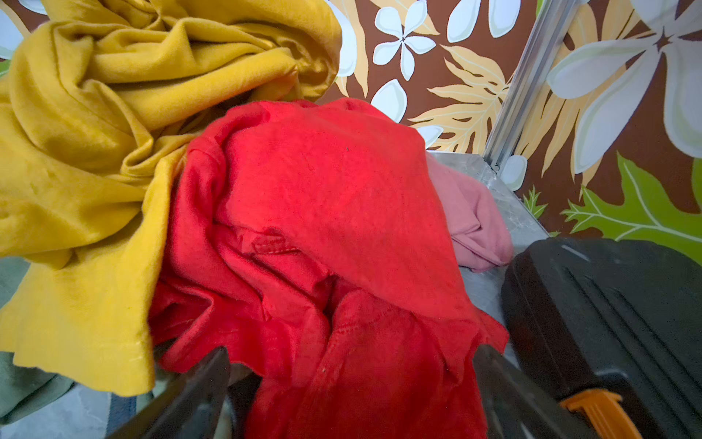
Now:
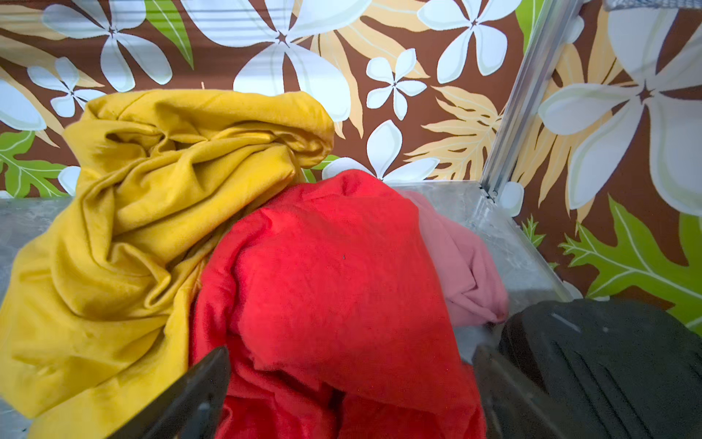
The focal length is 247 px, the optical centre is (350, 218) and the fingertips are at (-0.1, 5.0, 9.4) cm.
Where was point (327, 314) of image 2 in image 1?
[327, 196]
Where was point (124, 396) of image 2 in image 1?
[90, 275]
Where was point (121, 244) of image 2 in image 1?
[96, 81]
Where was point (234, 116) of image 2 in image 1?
[235, 3]
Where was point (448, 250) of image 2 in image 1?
[452, 193]
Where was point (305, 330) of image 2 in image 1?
[302, 204]
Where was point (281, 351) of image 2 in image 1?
[274, 218]
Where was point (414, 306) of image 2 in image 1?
[418, 220]
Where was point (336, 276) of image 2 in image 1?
[338, 164]
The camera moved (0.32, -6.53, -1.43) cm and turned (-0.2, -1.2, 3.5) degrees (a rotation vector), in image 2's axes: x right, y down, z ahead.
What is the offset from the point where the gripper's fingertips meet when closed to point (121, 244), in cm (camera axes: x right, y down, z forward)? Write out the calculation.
In image 1: (96, 81)
Lens distortion: small
Without the rotation = (96, 81) rotated by (0.2, 1.2, -3.5) degrees = (98, 98)
Disparity in y = 98 - 244 = -146 px
Pixels from centre = 98 - 218 = -120 px
Depth = (focal length · move down - pixels from centre · move ahead) / disparity = (247 · (-6.53) - (-120) · (-1.43)) / (-146) = (-1612.91 - 171.6) / (-146) = -1784.51 / (-146) = 12.2 cm
Right of the camera = (x - centre x) · depth / focal length = (121 - 350) · 12.2 / 247 = -11.3 cm
Down from the camera = (y - centre y) · depth / focal length = (244 - 218) · 12.2 / 247 = 1.3 cm
Offset = (right, down, depth) - fingertips = (-11.3, 1.3, 12.2) - (-0.1, 5.0, 9.4) = (-11.2, -3.7, 2.8) cm
If I closed now, would that point be between the fingertips? no
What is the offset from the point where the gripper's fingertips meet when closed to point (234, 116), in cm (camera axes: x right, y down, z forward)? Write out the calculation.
In image 1: (235, 3)
Lens distortion: small
Without the rotation = (235, 3) rotated by (0.2, 1.2, -3.5) degrees = (228, 11)
Disparity in y = 11 - 116 = -105 px
Pixels from centre = 11 - 218 = -207 px
Depth = (focal length · move down - pixels from centre · move ahead) / disparity = (247 · (-6.53) - (-207) · (-1.43)) / (-105) = (-1612.91 - 296.01) / (-105) = -1908.92 / (-105) = 18.2 cm
Right of the camera ≈ -8.6 cm
Down from the camera ≈ -7.1 cm
Offset = (right, down, depth) - fingertips = (-8.6, -7.1, 18.2) - (-0.1, 5.0, 9.4) = (-8.5, -12.1, 8.8) cm
If I closed now, would that point be between the fingertips? no
